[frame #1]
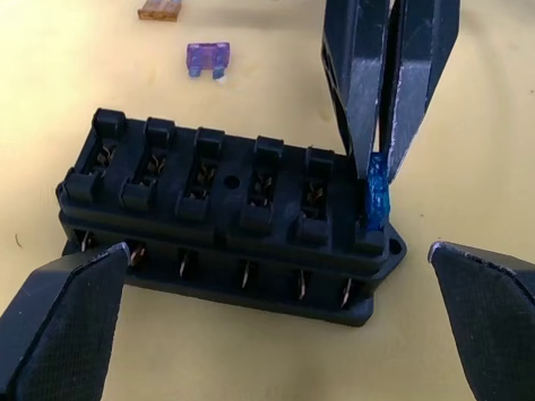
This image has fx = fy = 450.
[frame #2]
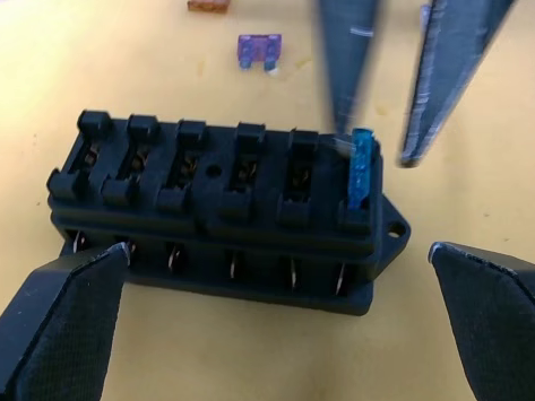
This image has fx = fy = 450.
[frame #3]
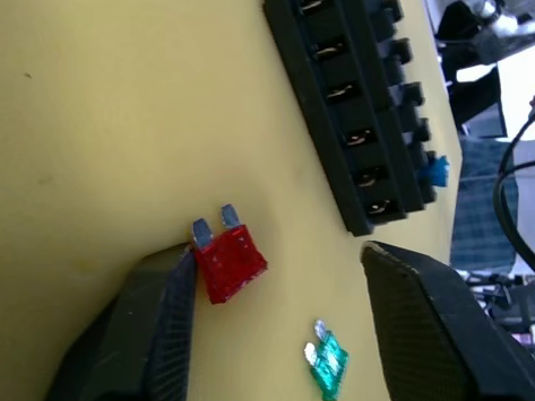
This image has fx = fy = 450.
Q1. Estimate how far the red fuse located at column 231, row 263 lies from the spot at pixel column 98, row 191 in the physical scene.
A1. Just about 36 mm.

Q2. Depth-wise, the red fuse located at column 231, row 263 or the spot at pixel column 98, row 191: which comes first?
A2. the spot at pixel column 98, row 191

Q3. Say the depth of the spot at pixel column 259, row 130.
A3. Maybe 137 mm.

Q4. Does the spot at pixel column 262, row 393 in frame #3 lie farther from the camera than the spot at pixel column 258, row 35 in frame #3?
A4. no

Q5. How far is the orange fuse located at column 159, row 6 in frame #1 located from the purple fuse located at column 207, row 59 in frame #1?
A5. Looks like 48 mm.

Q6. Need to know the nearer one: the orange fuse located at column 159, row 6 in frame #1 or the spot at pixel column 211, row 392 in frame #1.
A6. Closer: the spot at pixel column 211, row 392 in frame #1

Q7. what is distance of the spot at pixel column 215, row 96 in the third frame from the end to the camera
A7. I'd say 189 mm.

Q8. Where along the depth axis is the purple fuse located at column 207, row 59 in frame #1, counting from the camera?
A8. 194 mm from the camera.

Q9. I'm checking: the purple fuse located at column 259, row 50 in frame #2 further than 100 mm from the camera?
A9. yes

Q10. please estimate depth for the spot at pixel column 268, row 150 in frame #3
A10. Roughly 140 mm.

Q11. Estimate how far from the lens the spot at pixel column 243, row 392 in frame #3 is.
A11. The depth is 101 mm.

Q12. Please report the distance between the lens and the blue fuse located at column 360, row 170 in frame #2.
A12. It's 112 mm away.

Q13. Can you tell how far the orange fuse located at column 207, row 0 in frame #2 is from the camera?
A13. Looks like 216 mm.

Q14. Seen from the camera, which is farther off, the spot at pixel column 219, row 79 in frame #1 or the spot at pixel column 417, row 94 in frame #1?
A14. The spot at pixel column 219, row 79 in frame #1 is further away.

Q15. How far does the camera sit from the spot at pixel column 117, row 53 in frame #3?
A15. 89 mm from the camera.

